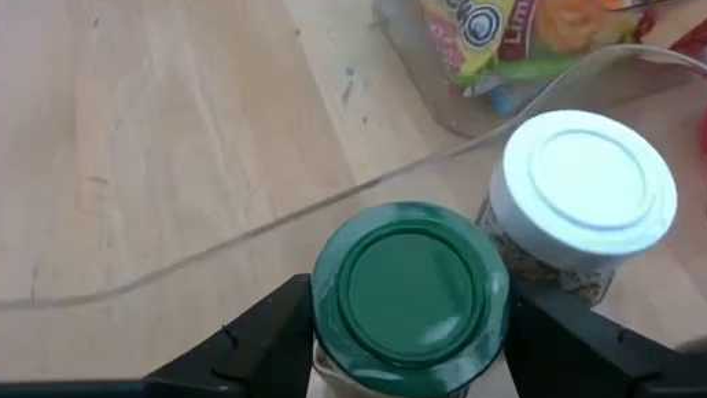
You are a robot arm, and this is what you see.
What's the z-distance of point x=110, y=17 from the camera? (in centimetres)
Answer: 31.0
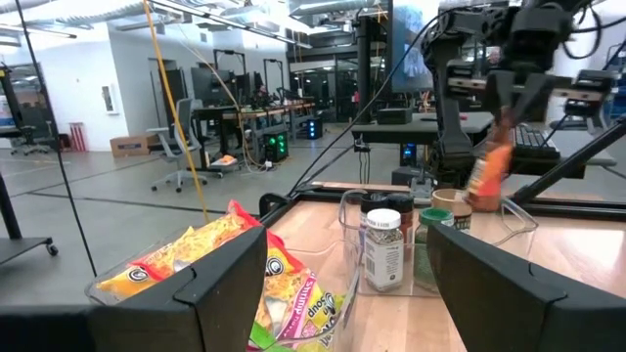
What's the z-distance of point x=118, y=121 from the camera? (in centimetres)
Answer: 540.7
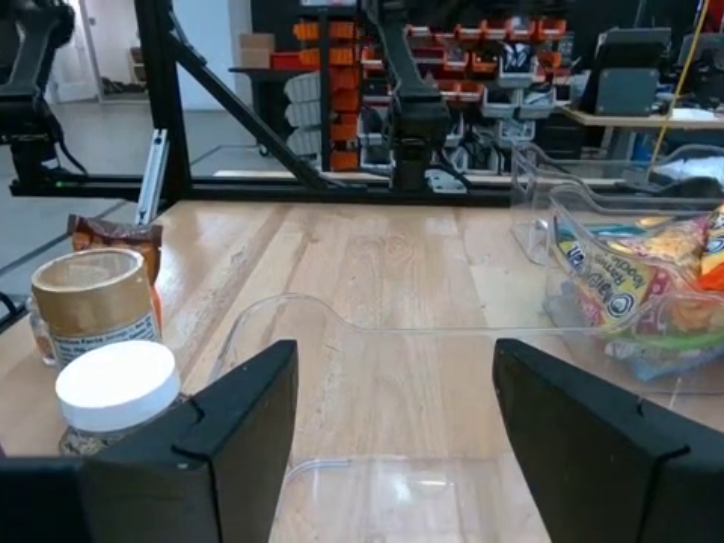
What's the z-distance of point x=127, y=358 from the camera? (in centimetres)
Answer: 20.4
